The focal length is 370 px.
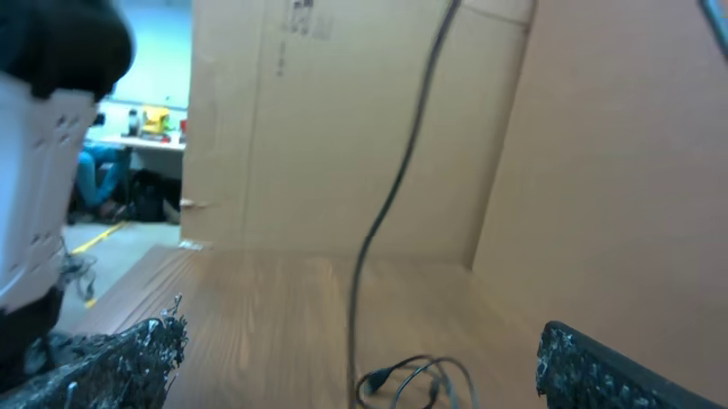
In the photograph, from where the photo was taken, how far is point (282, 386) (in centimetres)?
48.6

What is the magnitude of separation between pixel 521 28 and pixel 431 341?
828 mm

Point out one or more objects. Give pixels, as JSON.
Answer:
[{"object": "cable", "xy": [400, 172]}]

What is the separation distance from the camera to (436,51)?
3.066ft

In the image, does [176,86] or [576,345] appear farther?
[176,86]

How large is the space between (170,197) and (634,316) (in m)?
3.708

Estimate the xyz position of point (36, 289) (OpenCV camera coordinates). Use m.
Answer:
(-0.283, 0.075, 0.319)

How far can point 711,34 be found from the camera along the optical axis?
493 mm

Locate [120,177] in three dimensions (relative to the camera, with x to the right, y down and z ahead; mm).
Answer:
(-2273, -239, 3453)

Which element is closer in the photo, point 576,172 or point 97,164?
point 576,172

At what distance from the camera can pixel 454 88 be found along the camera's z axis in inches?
37.89

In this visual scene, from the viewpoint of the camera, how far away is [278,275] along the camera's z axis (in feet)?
2.698

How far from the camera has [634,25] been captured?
611mm

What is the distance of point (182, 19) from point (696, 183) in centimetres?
406.3

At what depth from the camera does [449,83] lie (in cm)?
95.8

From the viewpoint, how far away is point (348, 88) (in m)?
0.906

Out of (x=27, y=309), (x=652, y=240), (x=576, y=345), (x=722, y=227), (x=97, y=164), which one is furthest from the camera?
(x=97, y=164)

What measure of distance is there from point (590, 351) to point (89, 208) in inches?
164.84
